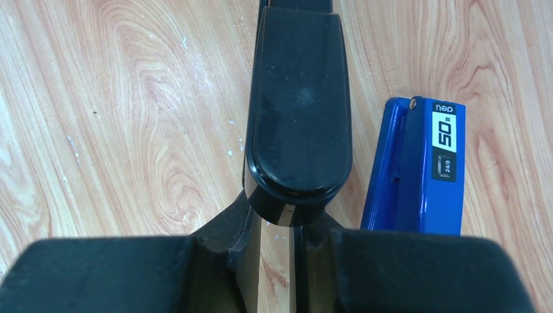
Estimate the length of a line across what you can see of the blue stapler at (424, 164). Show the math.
Real size ~ 4.7 cm
Endpoints: (374, 162), (463, 167)
Size in pixels = sqrt((463 - 374)**2 + (167 - 162)**2) = 89 px
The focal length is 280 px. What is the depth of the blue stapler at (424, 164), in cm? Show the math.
Distance from the camera = focal length * real size / size in pixels = 280 * 4.7 / 89 = 14.8 cm
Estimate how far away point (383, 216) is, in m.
0.16
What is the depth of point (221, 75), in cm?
16.3
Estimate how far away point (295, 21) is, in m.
0.08
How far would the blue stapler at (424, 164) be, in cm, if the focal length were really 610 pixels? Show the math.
Distance from the camera = focal length * real size / size in pixels = 610 * 4.7 / 89 = 32.2 cm
